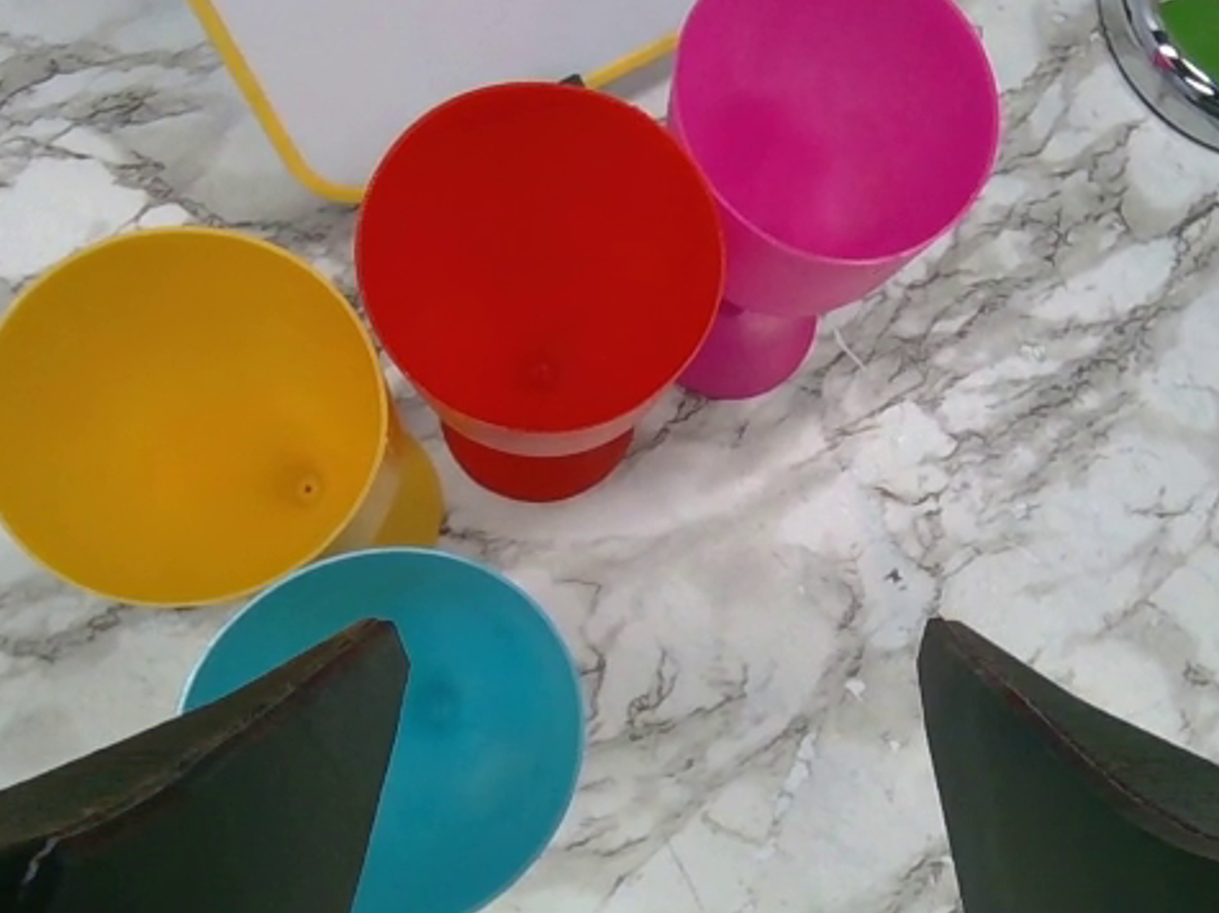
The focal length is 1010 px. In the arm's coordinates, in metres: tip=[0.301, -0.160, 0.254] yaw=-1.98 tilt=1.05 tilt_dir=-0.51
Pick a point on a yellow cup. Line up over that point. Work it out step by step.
Yellow cup: pixel (188, 437)
Going straight down, the gripper lands at: (583, 667)
Offset right in the image ~ -0.113 m
Offset up in the image ~ 0.059 m
Image right, in the arm's axes = (cos(yaw), sin(yaw)) = (cos(-1.98), sin(-1.98)) = (-0.398, -0.917)
Image up, in the arm's axes = (-sin(yaw), cos(yaw)) = (0.917, -0.398)
Move = offset right * image right + offset up * image up = -0.113 * (-0.398, -0.917) + 0.059 * (0.917, -0.398) = (0.099, 0.080) m
New position = tip + move = (0.301, -0.160) + (0.099, 0.080) = (0.400, -0.080) m
Length of the move = sqrt(0.099**2 + 0.080**2) = 0.127 m
Lined up before the move (within 0.02 m)? 0.127 >= 0.02, so no
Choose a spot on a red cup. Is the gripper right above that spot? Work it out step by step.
Red cup: pixel (535, 226)
Going straight down, the gripper lands at: (583, 667)
Offset right in the image ~ -0.022 m
Offset up in the image ~ 0.118 m
Image right, in the arm's axes = (cos(yaw), sin(yaw)) = (cos(-1.98), sin(-1.98)) = (-0.398, -0.917)
Image up, in the arm's axes = (-sin(yaw), cos(yaw)) = (0.917, -0.398)
Move = offset right * image right + offset up * image up = -0.022 * (-0.398, -0.917) + 0.118 * (0.917, -0.398) = (0.117, -0.027) m
New position = tip + move = (0.301, -0.160) + (0.117, -0.027) = (0.418, -0.187) m
Length of the move = sqrt(0.117**2 + (-0.027)**2) = 0.120 m
Lined up (within 0.02 m)? 0.120 >= 0.02, so no
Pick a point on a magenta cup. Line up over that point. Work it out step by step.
Magenta cup: pixel (832, 98)
Going straight down, the gripper lands at: (583, 667)
Offset right in the image ~ 0.065 m
Offset up in the image ~ 0.165 m
Image right, in the arm's axes = (cos(yaw), sin(yaw)) = (cos(-1.98), sin(-1.98)) = (-0.398, -0.917)
Image up, in the arm's axes = (-sin(yaw), cos(yaw)) = (0.917, -0.398)
Move = offset right * image right + offset up * image up = 0.065 * (-0.398, -0.917) + 0.165 * (0.917, -0.398) = (0.125, -0.125) m
New position = tip + move = (0.301, -0.160) + (0.125, -0.125) = (0.426, -0.285) m
Length of the move = sqrt(0.125**2 + (-0.125)**2) = 0.177 m
Lined up before the move (within 0.02 m)? 0.177 >= 0.02, so no
